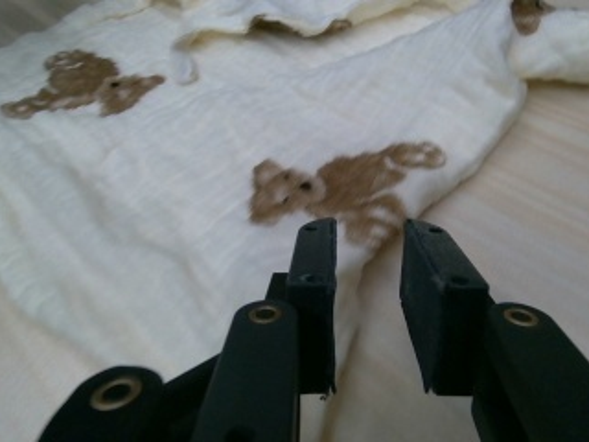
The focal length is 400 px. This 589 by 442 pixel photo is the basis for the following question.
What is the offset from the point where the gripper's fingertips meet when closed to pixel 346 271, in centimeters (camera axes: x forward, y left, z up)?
(2.1, 0.1, -1.0)

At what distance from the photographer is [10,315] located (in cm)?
16.9

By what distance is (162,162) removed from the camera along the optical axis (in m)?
0.19

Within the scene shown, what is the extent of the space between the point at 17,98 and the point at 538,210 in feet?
0.90

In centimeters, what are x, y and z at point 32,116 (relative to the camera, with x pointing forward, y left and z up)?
(22.7, 14.0, 5.6)

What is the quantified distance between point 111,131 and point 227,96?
0.06 m

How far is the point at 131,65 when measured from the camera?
0.776 ft

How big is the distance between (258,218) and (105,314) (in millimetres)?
66

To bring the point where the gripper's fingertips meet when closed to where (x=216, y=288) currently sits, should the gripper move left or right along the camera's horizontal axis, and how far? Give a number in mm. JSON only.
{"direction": "left", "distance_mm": 46}

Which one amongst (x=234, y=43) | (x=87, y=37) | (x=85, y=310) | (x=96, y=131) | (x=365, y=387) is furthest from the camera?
(x=87, y=37)

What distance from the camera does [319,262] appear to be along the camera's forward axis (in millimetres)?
81

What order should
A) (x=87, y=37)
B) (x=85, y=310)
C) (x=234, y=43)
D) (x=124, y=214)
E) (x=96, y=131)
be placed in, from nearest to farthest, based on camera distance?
(x=85, y=310) → (x=124, y=214) → (x=96, y=131) → (x=234, y=43) → (x=87, y=37)

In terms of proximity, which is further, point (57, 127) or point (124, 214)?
point (57, 127)

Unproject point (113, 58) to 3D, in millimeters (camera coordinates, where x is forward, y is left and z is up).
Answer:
(243, 105, 95)

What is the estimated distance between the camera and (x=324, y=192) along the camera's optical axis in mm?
164

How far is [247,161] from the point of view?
0.18m

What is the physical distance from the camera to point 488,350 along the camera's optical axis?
64 mm

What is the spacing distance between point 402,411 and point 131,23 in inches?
10.43

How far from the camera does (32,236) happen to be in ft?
0.59

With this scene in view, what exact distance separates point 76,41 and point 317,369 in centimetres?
26.8

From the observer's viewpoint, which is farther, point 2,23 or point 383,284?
point 2,23

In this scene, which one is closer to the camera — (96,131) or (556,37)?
(556,37)

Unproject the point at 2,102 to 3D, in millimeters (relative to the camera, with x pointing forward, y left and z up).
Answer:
(240, 164, 67)

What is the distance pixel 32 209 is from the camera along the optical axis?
188mm

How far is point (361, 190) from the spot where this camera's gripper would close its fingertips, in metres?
0.05

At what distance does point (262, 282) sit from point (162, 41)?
0.583 feet

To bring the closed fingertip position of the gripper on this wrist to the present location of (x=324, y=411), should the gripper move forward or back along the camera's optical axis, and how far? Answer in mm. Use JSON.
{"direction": "forward", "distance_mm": 19}
